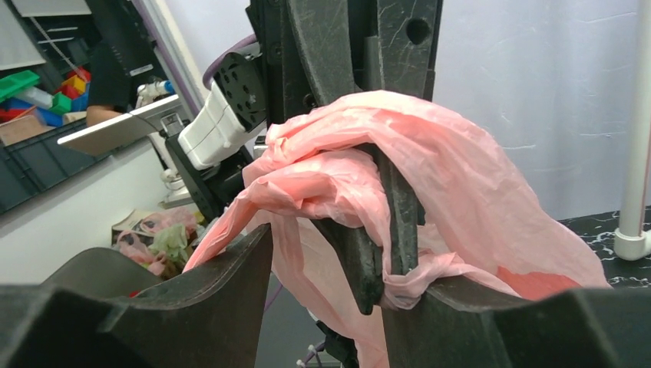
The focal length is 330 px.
Q1. Could you tell me how far to the left or right the pink bag near (491, 239) is from the fingers? (in centimetres)
A1. To line the gripper up with the pink bag near (491, 239), it needs to move 4.6 cm to the right.

